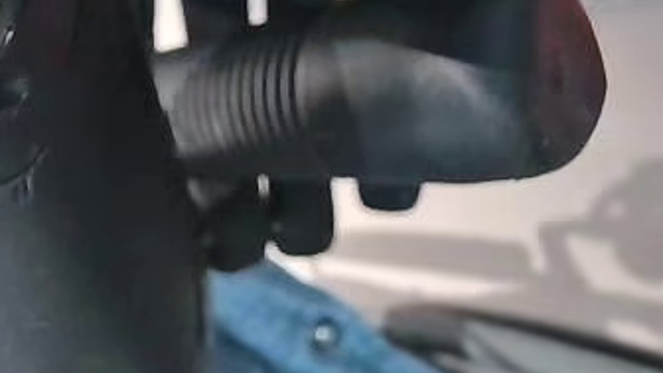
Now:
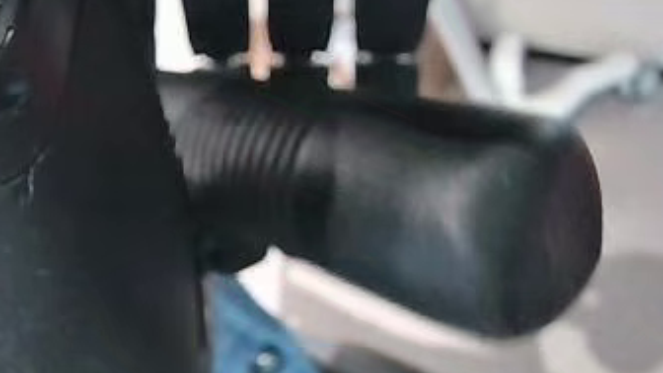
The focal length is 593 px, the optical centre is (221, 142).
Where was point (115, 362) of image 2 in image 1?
on the gripper
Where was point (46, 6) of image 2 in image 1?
on the gripper
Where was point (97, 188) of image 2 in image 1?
on the gripper
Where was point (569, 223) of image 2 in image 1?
on the gripper
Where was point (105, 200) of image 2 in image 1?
on the gripper
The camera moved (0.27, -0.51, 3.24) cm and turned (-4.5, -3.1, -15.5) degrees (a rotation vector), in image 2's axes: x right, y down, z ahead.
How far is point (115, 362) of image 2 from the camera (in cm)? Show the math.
Same point in image 1: it moves with the camera, so can't triangulate
Depth ≈ 8.0 cm
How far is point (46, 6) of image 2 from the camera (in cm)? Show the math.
Same point in image 1: it moves with the camera, so can't triangulate
Depth ≈ 6.0 cm
